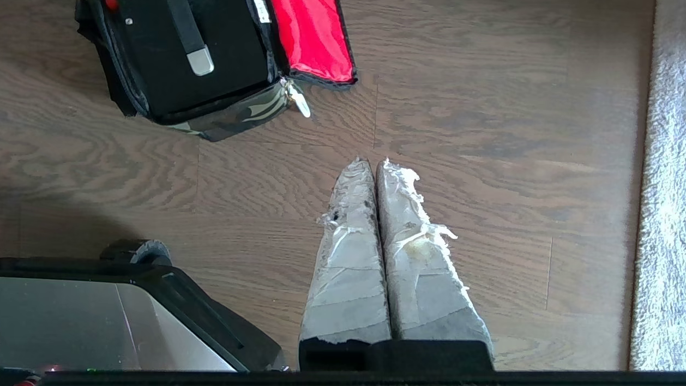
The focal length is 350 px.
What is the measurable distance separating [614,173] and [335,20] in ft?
1.746

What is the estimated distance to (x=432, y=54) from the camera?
1.946ft

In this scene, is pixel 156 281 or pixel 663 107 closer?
pixel 156 281

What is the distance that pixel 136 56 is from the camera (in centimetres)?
45.4

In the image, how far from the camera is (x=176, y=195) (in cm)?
60.6

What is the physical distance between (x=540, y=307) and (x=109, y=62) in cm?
83.1

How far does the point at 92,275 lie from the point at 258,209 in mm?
270

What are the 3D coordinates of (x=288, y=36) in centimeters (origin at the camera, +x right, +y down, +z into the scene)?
(-7.0, -20.2, 45.7)

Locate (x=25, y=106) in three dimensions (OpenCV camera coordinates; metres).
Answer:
(-0.551, -0.151, 0.609)

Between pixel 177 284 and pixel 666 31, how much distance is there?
828 millimetres

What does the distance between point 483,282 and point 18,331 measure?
0.621 meters

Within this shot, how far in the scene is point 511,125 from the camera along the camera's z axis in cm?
59.0

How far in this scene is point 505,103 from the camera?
1.937ft

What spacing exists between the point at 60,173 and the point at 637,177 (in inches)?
38.87

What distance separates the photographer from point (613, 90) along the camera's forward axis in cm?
58.6

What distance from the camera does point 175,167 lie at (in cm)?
60.5

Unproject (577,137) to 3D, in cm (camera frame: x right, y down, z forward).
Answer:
(39.3, -9.4, 58.8)

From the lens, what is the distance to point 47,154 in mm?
609

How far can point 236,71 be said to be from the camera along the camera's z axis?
46.0 centimetres

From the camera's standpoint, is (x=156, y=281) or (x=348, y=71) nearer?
(x=156, y=281)
